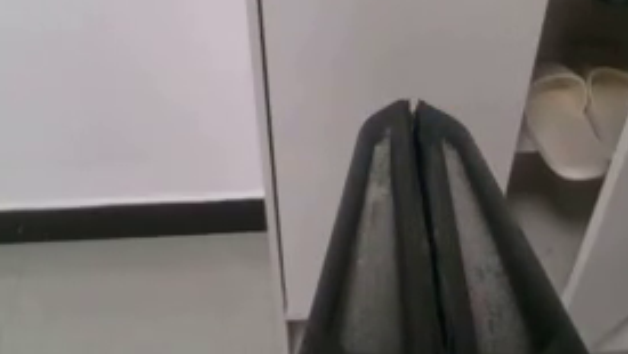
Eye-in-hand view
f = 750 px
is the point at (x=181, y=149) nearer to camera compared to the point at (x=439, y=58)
no
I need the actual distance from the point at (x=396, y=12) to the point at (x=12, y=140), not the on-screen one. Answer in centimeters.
~66.3 cm
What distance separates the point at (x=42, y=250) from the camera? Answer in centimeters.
~118.9 cm
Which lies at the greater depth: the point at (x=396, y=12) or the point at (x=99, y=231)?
the point at (x=99, y=231)
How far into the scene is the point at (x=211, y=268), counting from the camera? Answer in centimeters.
~115.9 cm
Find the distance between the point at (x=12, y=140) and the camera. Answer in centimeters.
~106.3 cm
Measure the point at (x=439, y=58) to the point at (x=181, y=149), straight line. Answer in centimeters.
~53.0 cm
